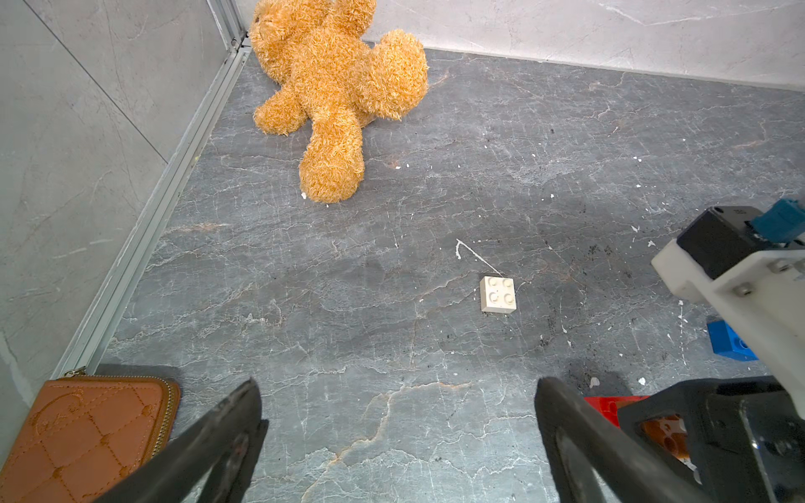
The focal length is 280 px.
Q: Scanning the image left to right, which of the brown wallet or the white brick at (498, 294) would the arm reach last?
A: The white brick.
Q: If objects were handed over in order from the top of the image to the bottom, which of the white brick at (498, 294) or the brown wallet would be handed over last?
A: The brown wallet.
Q: If the white brick at (498, 294) were in the middle of the frame, which direction, left or right, would the camera turn to put the brown wallet there instead?
A: Left.
